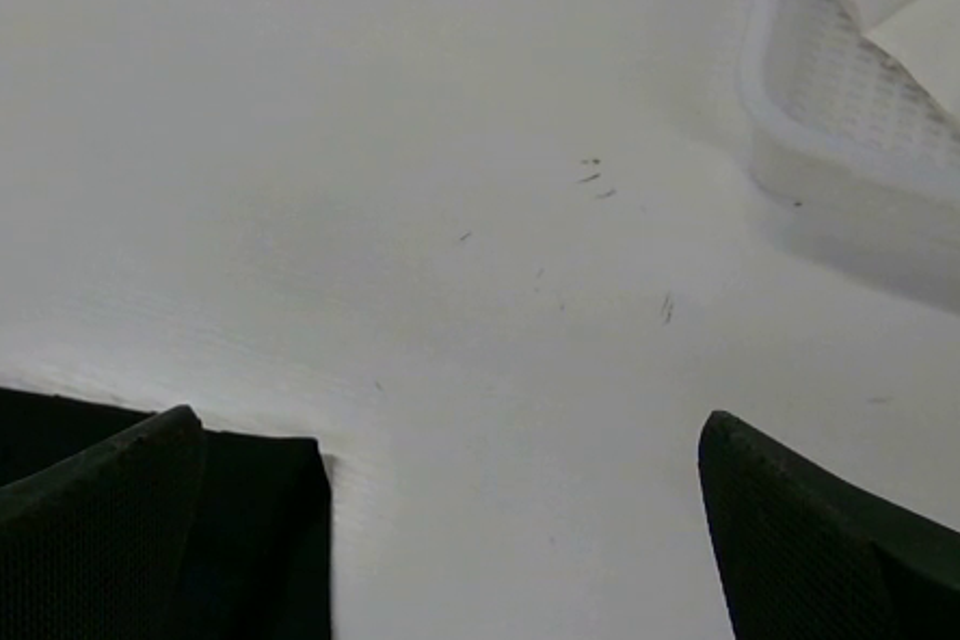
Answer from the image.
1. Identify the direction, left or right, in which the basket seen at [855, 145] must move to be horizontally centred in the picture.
Left
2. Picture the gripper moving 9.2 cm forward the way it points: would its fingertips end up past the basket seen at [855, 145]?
No
